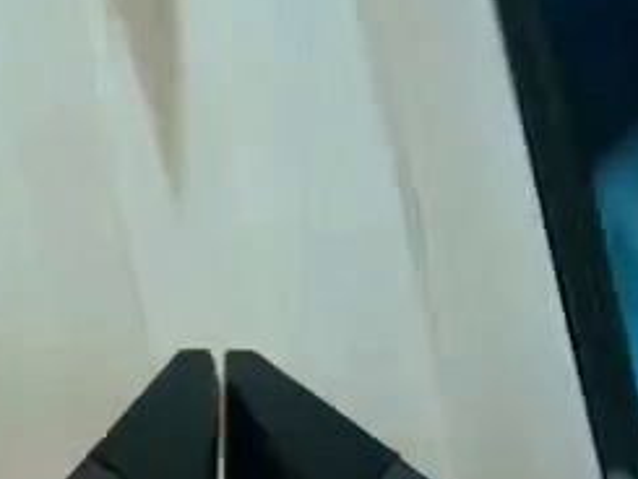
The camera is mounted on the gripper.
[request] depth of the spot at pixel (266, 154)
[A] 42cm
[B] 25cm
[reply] B
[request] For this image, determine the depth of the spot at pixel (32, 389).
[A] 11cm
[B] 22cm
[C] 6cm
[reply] B
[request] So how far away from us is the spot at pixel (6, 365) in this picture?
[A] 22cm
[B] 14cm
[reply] A
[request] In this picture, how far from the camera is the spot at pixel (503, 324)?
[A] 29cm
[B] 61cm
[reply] A
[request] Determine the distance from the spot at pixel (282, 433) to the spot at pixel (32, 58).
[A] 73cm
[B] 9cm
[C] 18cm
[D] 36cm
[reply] C
